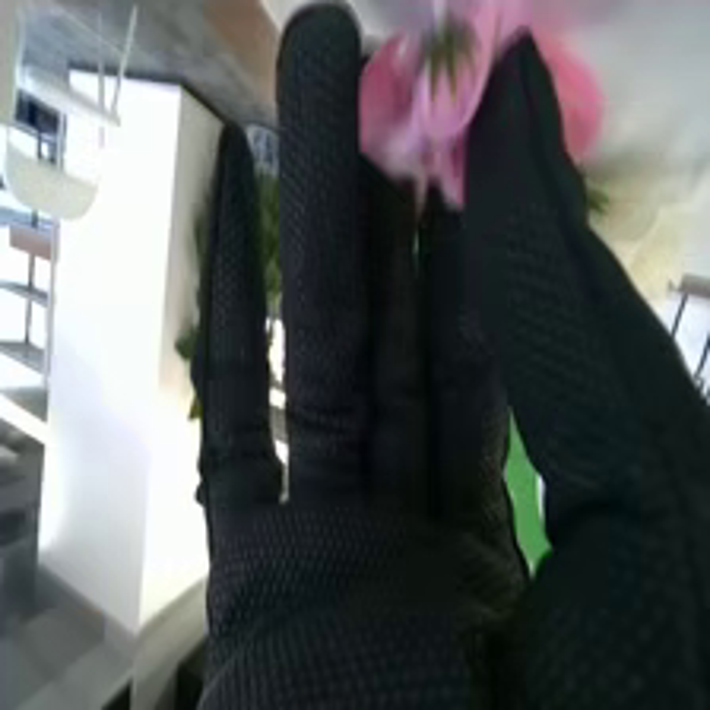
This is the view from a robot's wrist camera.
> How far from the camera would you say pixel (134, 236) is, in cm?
251.2 cm
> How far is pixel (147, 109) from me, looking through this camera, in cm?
255.4 cm
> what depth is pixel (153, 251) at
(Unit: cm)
249.9 cm
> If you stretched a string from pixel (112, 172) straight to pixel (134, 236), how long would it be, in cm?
32.0 cm
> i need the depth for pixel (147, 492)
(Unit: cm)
246.8 cm
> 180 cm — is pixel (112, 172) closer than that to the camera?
no
